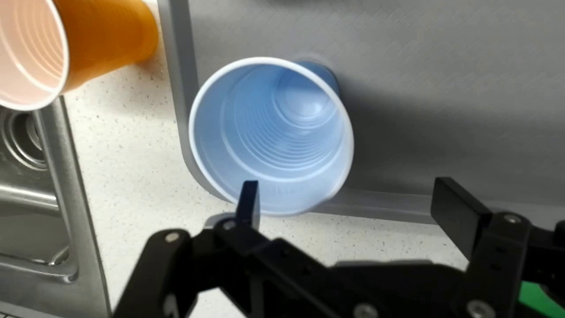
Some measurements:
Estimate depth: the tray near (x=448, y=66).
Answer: roughly 248 mm
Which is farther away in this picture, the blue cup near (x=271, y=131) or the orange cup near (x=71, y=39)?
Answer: the blue cup
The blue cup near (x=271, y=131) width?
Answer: roughly 91 mm
